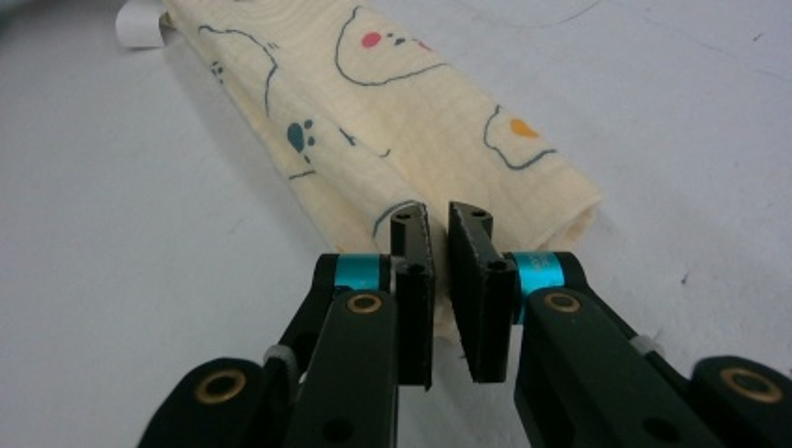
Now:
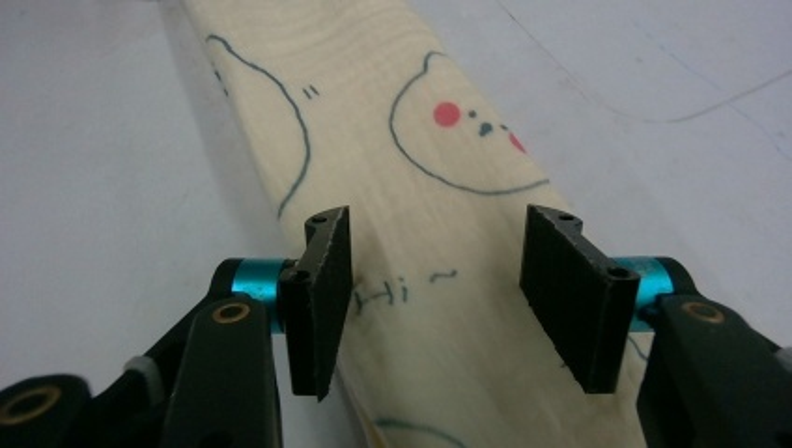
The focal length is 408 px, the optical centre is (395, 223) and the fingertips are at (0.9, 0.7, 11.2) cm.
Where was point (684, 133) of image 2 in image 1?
[572, 27]
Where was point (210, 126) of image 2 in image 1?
[214, 113]
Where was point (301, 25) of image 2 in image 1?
[267, 12]
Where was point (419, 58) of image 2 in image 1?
[349, 10]
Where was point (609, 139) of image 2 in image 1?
[514, 44]
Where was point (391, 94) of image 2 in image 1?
[333, 40]
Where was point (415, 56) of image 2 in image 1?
[346, 10]
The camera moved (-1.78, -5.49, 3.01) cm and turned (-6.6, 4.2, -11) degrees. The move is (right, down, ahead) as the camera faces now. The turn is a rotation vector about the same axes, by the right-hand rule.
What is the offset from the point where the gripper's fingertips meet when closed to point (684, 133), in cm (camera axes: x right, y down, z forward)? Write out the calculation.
In image 1: (572, 27)
Lens distortion: small
With the camera's turn undone = (572, 27) rotated by (6.6, -4.2, 11) degrees = (586, 10)
Shift in y = 10 - 133 = -123 px
Pixels from centre = 10 - 223 = -213 px
Depth = (focal length * move down - pixels from centre * move ahead) / shift = (408 * (-5.49) - (-213) * 3.01) / (-123) = (-2239.92 - (-641.13)) / (-123) = -1598.79 / (-123) = 13.0 cm
Right of the camera = (x - centre x) * depth / focal length = (684 - 395) * 13.0 / 408 = 9.2 cm
Down from the camera = (y - centre y) * depth / focal length = (133 - 223) * 13.0 / 408 = -2.9 cm
Offset = (right, down, depth) - fingertips = (9.2, -2.9, 13.0) - (0.9, 0.7, 11.2) = (8.3, -3.6, 1.8) cm
Between the fingers? no
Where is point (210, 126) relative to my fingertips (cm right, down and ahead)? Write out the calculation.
In image 1: (214, 113)
Lens distortion: small
With the camera's turn undone = (214, 113) rotated by (6.6, -4.2, 11) degrees = (199, 17)
Shift in y = 17 - 126 = -109 px
Pixels from centre = 17 - 223 = -206 px
Depth = (focal length * move down - pixels from centre * move ahead) / shift = (408 * (-5.49) - (-206) * 3.01) / (-109) = (-2239.92 - (-620.06)) / (-109) = -1619.86 / (-109) = 14.9 cm
Right of the camera = (x - centre x) * depth / focal length = (210 - 395) * 14.9 / 408 = -6.8 cm
Down from the camera = (y - centre y) * depth / focal length = (126 - 223) * 14.9 / 408 = -3.5 cm
Offset = (right, down, depth) - fingertips = (-6.8, -3.5, 14.9) - (0.9, 0.7, 11.2) = (-7.7, -4.2, 3.7) cm
Between the fingers? no
